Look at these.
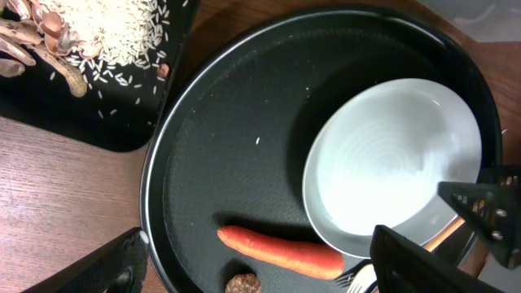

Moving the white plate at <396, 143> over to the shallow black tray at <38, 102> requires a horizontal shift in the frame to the left.
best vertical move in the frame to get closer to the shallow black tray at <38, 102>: up
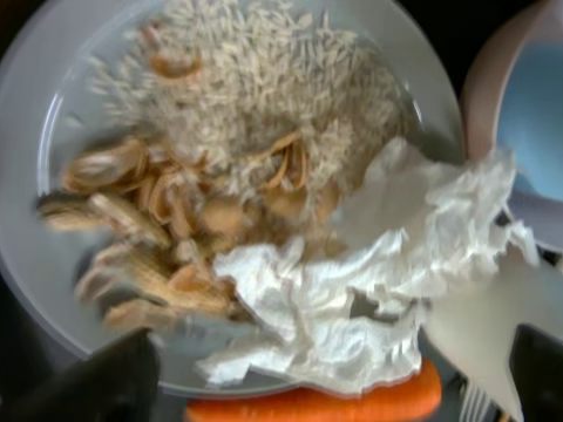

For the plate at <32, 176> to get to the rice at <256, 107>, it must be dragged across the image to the right.
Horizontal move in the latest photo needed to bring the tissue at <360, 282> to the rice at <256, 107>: left.
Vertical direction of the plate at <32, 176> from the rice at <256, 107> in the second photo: down
